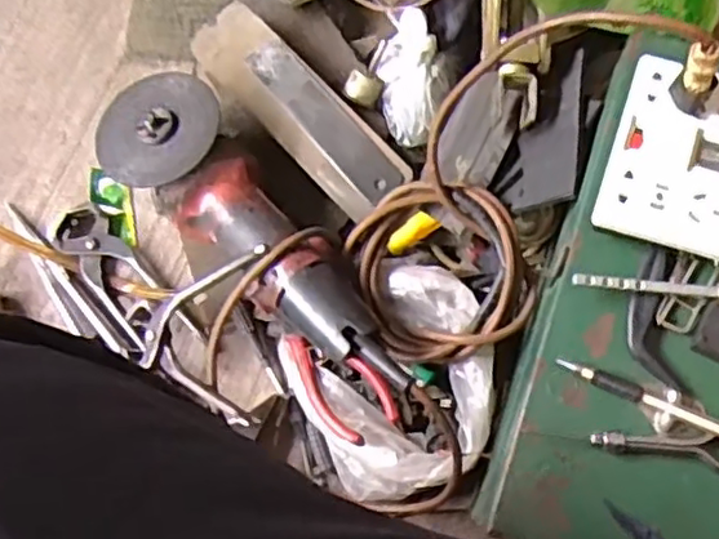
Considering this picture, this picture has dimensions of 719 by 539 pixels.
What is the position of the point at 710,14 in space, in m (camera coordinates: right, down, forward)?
(0.249, -0.181, 0.557)

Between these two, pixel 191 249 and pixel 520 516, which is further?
pixel 191 249

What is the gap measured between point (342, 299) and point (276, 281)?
0.154ft

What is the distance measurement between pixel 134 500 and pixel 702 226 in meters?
0.356

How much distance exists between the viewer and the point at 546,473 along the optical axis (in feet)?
1.443

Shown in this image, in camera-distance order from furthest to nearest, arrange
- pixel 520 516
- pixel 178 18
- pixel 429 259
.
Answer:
pixel 178 18, pixel 429 259, pixel 520 516

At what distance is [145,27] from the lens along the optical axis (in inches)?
26.59

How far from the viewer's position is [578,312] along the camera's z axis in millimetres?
463

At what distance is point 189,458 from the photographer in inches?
8.72

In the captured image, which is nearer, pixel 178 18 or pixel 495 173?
pixel 495 173

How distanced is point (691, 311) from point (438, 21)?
285mm

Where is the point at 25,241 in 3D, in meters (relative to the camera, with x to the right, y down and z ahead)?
(-0.253, -0.021, 0.635)

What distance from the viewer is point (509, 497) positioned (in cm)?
44.0

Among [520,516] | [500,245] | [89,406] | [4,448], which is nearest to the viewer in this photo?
[4,448]

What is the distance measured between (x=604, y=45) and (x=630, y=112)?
0.316 feet

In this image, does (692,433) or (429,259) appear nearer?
(692,433)

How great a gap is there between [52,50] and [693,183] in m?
0.515

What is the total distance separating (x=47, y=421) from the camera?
8.05 inches

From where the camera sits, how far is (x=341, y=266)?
0.568m

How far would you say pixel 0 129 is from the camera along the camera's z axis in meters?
0.671

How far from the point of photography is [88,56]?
68.0 cm

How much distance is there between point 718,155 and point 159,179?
1.193 feet

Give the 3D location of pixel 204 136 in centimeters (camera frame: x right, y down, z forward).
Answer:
(-10.6, -9.2, 56.8)
